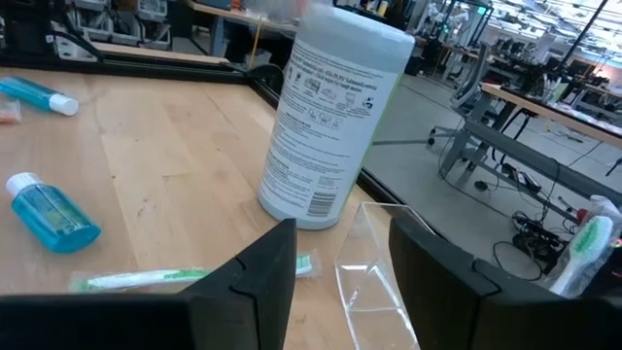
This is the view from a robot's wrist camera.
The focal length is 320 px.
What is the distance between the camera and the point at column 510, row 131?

~2.709 m

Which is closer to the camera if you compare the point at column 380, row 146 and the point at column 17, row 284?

the point at column 17, row 284

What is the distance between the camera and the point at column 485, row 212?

~2.342 m

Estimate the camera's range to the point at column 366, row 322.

~0.268 m

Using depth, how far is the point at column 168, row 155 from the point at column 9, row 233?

~0.174 m

